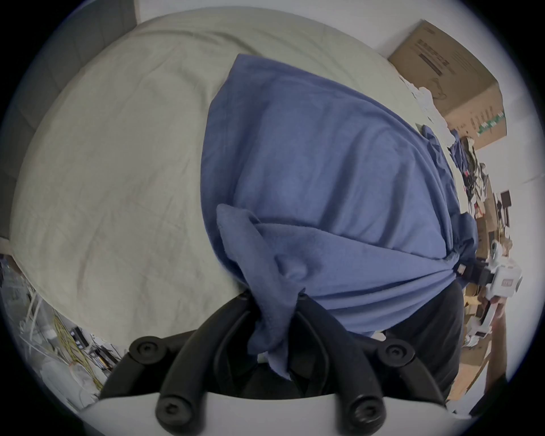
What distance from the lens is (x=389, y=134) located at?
0.190m

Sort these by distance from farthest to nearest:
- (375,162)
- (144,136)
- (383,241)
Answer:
(375,162) → (383,241) → (144,136)

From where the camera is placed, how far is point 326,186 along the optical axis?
0.172m

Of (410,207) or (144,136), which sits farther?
(410,207)

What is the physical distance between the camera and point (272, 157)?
0.545 feet

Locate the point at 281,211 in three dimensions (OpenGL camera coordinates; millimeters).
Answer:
(9, 7, -158)

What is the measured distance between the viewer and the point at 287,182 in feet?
0.535

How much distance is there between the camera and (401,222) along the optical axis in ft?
0.566

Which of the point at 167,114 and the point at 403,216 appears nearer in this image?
the point at 167,114

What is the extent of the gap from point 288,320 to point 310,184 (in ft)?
0.440

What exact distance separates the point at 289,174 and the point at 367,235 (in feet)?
0.368

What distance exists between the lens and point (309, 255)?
0.459ft

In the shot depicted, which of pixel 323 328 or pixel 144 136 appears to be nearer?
pixel 323 328

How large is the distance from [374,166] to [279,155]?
0.438ft

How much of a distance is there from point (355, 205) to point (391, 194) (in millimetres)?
72

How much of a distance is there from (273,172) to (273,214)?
0.144 feet

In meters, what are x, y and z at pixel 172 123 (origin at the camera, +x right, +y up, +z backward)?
(-0.097, 0.093, -0.119)

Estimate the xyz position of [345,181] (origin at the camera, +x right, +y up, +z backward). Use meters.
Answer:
(0.086, 0.044, -0.175)

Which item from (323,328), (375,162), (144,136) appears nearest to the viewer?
(323,328)

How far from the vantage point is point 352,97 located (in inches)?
7.38

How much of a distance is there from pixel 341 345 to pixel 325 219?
0.424 ft

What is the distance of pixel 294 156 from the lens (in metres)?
0.171

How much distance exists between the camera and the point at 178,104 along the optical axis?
0.122 m
